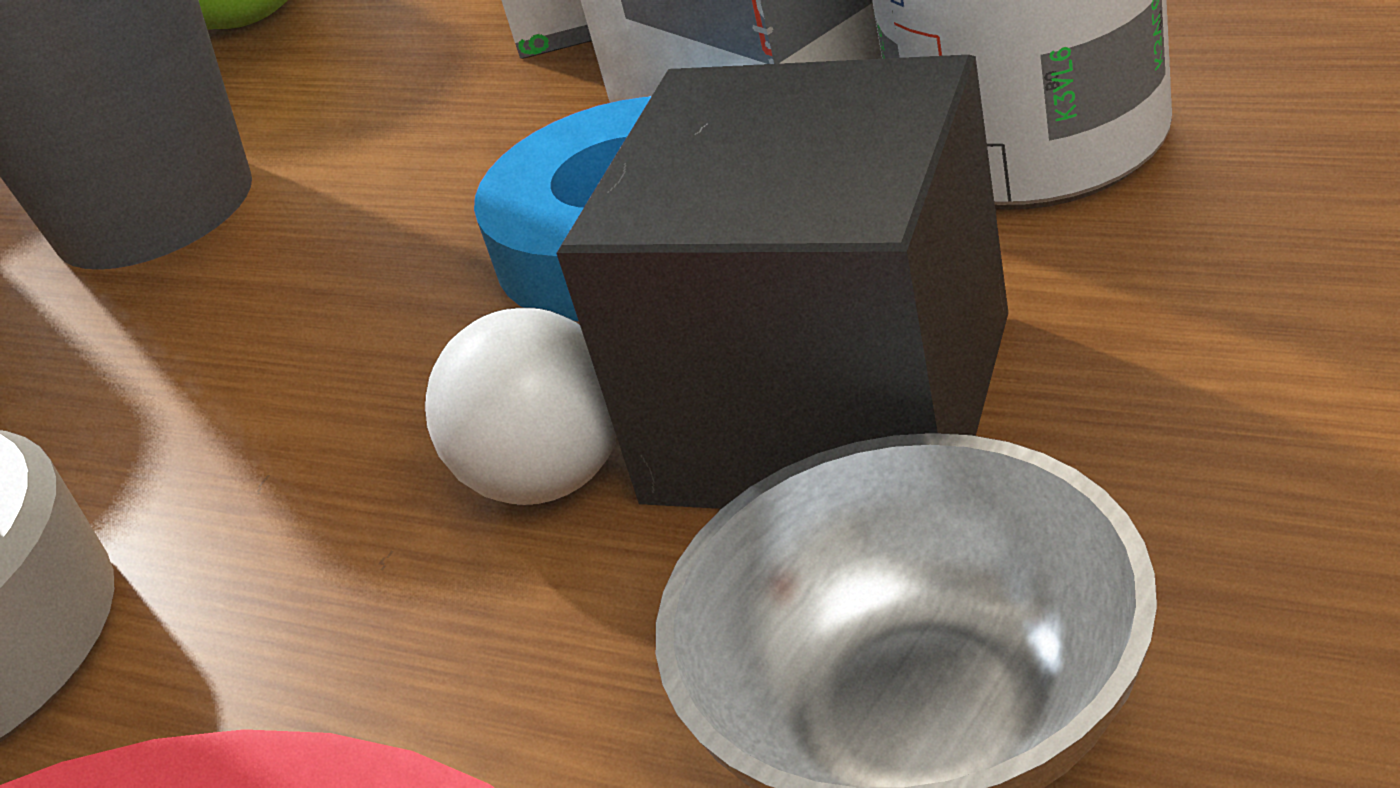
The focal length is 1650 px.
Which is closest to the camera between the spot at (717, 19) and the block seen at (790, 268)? the block seen at (790, 268)
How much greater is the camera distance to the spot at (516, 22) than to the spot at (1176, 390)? approximately 17.3 cm
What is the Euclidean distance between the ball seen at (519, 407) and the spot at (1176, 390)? approximately 12.9 cm
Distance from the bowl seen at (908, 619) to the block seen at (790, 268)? approximately 6.5 cm
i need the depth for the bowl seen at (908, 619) approximately 29.0 cm
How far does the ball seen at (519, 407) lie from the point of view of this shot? approximately 31.6 cm
